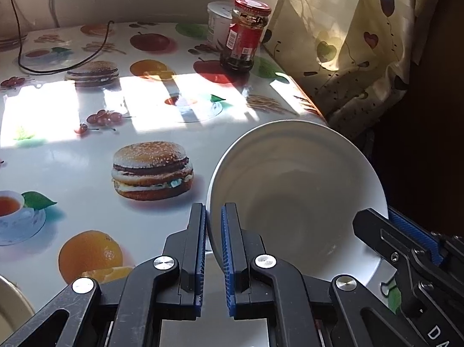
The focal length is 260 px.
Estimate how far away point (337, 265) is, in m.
0.14
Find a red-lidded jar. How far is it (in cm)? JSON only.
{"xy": [251, 14], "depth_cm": 38.8}
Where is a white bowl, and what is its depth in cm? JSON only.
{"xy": [298, 182], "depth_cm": 16.6}
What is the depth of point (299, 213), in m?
0.16
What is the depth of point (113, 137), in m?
0.31
